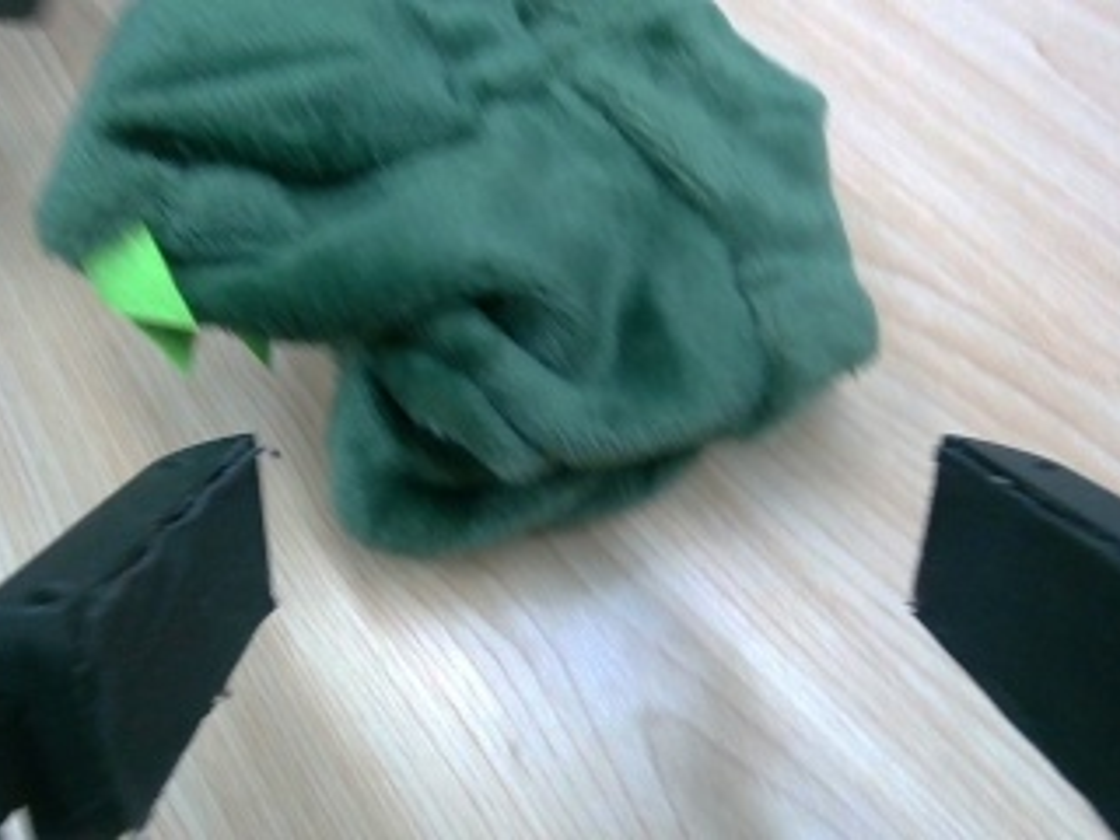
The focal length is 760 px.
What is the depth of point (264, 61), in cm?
12.5
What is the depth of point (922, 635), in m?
0.148
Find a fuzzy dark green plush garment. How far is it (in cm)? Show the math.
Position in the image: (488, 190)
Endpoints: (176, 276), (852, 276)
Size in pixels = 852 - 176 = 676 px
Actual size ~ 12.2 cm
Depth = focal length * actual size / size in pixels = 760 * 12.2 / 676 = 13.7 cm
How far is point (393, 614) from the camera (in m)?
0.149
